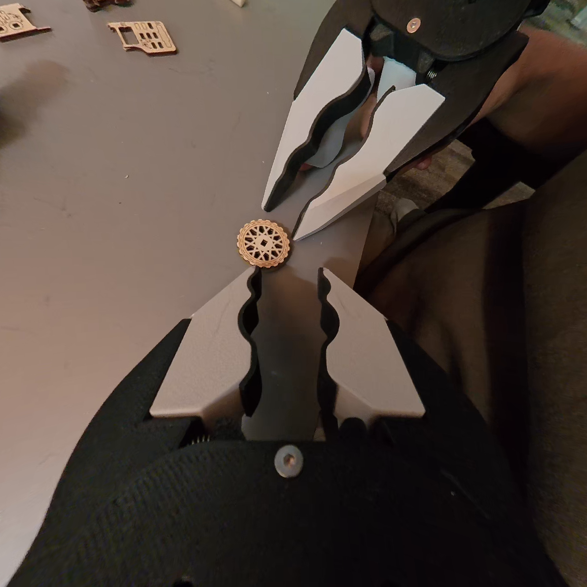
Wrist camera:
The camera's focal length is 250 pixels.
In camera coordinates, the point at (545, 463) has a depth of 9.7 centimetres.
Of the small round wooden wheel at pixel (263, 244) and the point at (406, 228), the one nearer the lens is the small round wooden wheel at pixel (263, 244).
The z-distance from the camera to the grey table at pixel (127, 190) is 15.3 centimetres.
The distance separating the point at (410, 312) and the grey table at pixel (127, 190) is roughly 19.9 centimetres.
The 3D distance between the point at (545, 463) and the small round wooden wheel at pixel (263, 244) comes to 16.8 centimetres.
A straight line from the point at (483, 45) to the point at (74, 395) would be 24.7 centimetres long.
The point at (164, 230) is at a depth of 15.3 centimetres.
